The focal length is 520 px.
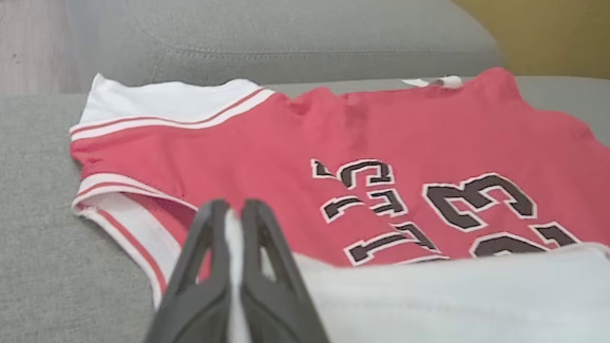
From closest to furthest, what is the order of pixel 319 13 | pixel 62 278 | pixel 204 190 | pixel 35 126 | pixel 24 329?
1. pixel 24 329
2. pixel 62 278
3. pixel 204 190
4. pixel 35 126
5. pixel 319 13

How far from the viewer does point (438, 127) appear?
0.422 metres

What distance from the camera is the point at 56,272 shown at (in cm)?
22.7

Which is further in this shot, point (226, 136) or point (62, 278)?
point (226, 136)

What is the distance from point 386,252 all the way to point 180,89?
219mm

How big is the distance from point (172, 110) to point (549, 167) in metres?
0.276

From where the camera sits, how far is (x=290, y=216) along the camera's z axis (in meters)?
0.285

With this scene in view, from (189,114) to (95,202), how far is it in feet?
0.391

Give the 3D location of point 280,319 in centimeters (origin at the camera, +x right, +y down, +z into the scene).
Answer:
(-0.4, 2.2, 7.5)

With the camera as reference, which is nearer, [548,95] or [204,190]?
[204,190]

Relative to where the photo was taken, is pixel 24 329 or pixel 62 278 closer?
pixel 24 329

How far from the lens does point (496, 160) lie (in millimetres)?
395

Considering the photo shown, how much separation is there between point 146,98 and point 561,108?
0.404 meters

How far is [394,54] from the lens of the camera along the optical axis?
67.2 cm

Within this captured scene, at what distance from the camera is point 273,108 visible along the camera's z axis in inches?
14.87

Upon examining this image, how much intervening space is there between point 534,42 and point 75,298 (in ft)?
2.532

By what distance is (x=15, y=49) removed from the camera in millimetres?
1071

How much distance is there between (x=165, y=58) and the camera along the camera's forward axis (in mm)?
551

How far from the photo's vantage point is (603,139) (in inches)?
19.37

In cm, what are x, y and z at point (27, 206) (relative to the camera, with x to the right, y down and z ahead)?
(-14.6, 1.8, 25.5)

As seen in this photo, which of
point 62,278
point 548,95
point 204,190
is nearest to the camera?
point 62,278

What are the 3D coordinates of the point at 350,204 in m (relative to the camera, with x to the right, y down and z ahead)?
(0.025, 0.019, 0.304)

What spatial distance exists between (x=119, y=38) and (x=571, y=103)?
49.4cm
